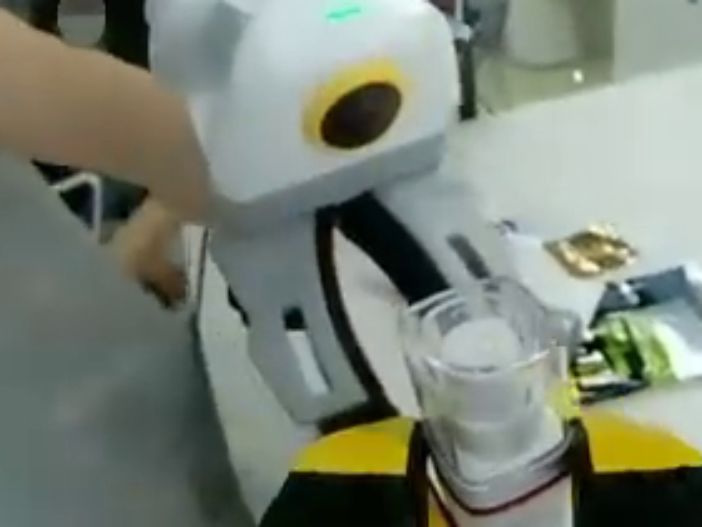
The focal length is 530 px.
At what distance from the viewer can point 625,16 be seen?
2.519 meters

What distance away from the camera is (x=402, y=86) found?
0.409 feet

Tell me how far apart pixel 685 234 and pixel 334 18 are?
1.351 ft

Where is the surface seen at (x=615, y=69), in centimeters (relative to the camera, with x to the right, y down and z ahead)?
(157.4, -117.8, 277.4)

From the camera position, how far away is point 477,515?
0.356 ft

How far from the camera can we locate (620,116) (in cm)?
65.6

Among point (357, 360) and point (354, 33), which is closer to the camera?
point (354, 33)

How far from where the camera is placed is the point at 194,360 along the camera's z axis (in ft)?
1.324

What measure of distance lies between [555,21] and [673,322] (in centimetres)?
352.2

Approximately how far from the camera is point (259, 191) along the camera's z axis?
141 mm

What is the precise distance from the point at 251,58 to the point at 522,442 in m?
0.103

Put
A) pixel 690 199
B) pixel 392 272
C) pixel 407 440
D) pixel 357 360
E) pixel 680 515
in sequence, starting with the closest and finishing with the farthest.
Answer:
pixel 680 515, pixel 407 440, pixel 357 360, pixel 392 272, pixel 690 199

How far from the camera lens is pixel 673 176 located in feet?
1.594

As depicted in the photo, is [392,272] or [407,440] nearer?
[407,440]

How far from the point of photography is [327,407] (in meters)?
0.146

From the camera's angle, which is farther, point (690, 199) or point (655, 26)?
point (655, 26)

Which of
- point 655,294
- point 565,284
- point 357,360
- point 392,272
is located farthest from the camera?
point 565,284

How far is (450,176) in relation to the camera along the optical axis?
0.564 feet

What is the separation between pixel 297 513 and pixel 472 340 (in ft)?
0.151

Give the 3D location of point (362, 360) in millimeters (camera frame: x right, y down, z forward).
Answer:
(3, 28, 156)

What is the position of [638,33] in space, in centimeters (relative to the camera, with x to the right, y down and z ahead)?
(158.1, -129.6, 247.5)

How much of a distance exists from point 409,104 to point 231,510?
0.839ft

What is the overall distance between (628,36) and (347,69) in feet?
10.381
